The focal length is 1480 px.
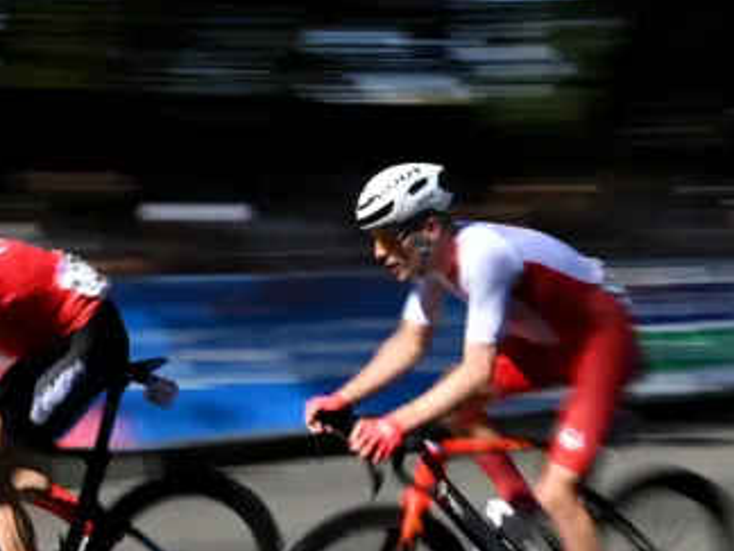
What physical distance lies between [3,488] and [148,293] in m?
5.25

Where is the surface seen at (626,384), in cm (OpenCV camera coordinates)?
(86, 36, 503)

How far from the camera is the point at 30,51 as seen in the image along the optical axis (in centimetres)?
1399

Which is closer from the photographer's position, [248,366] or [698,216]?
[248,366]

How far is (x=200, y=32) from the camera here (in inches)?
593

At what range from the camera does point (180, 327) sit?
995cm

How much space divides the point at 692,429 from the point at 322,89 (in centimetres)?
570

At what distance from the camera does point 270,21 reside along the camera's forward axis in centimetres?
1536

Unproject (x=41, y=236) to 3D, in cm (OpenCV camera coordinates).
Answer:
(-241, -29, 1090)

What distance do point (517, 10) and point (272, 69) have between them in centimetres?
268

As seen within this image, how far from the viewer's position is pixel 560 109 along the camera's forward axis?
1582 centimetres

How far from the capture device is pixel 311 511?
27.6 ft

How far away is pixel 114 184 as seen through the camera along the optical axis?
12308 millimetres

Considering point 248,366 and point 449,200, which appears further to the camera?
point 248,366

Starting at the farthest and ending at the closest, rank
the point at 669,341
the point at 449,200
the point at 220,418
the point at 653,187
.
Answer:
the point at 653,187 > the point at 669,341 > the point at 220,418 > the point at 449,200

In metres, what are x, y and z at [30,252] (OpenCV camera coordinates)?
(-1.12, -0.08, 4.90)

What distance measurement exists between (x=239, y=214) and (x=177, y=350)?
2243mm

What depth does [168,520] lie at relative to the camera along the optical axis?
5.16 m

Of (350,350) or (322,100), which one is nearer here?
(350,350)

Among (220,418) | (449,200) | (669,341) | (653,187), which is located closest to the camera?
(449,200)

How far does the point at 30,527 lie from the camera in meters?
4.74

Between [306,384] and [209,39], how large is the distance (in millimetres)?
5768

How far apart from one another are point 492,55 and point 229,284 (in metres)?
6.64
